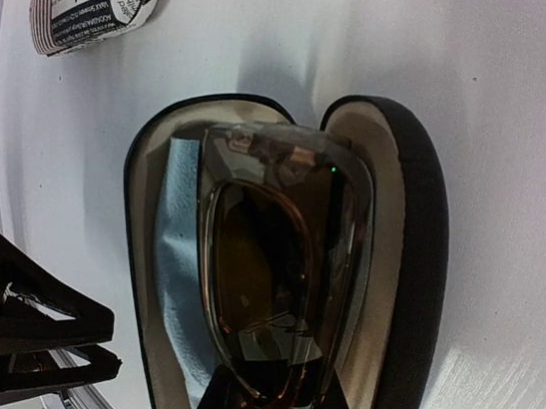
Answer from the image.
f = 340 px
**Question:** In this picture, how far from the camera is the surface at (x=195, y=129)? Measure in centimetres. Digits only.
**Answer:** 9.2

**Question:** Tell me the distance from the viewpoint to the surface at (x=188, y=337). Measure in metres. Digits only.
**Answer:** 0.091

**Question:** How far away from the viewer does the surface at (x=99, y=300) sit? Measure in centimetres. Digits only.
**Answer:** 24.8

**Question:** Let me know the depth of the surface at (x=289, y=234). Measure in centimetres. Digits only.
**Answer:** 7.4

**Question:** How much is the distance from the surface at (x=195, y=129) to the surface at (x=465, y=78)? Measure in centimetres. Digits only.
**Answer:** 7.8

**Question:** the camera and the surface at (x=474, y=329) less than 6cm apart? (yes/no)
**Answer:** No.

